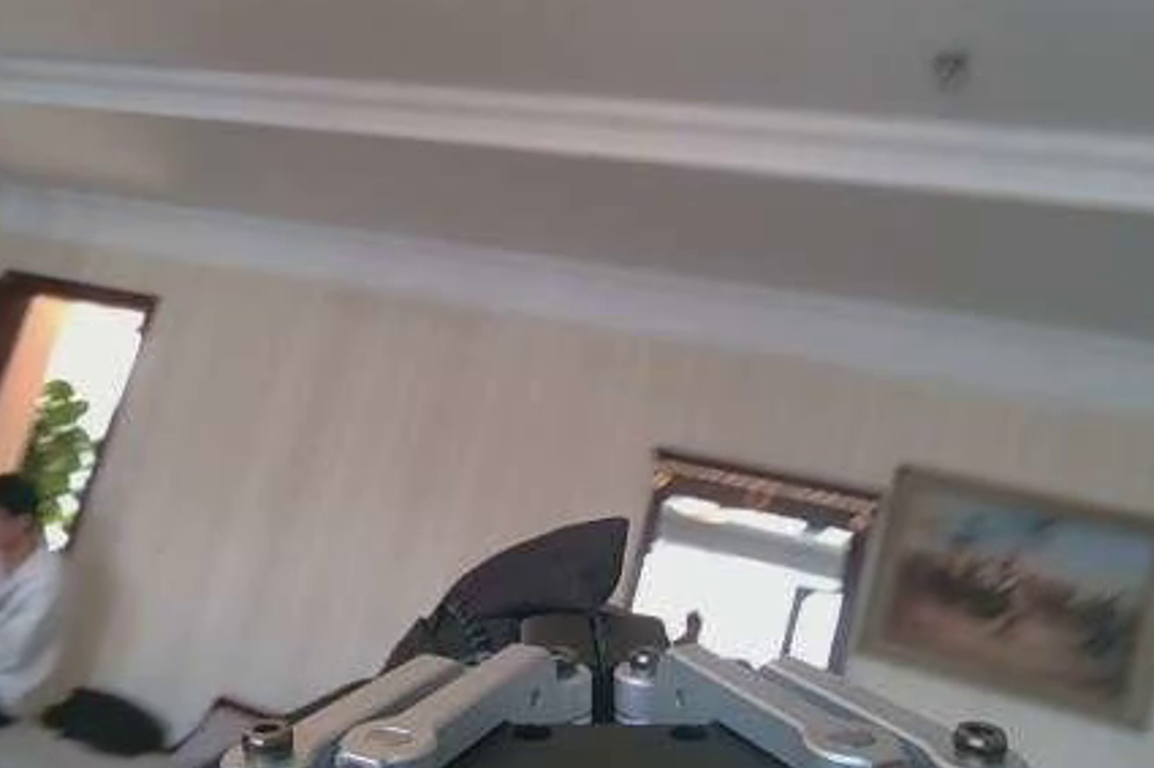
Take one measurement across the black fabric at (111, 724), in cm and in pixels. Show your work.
True size ≈ 41.7 cm
Endpoints: (57, 706), (165, 742)
Apparent size = √((165 - 57)² + (742 - 706)²) = 114 px
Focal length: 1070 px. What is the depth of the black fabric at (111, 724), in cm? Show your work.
Distance from the camera = focal length × true size / apparent size = 1070 × 41.7 / 114 = 391.4 cm
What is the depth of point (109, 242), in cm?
485.2
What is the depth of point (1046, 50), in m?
2.158
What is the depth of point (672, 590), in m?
3.491
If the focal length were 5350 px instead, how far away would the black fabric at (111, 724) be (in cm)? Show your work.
Distance from the camera = focal length × true size / apparent size = 5350 × 41.7 / 114 = 1957.0 cm
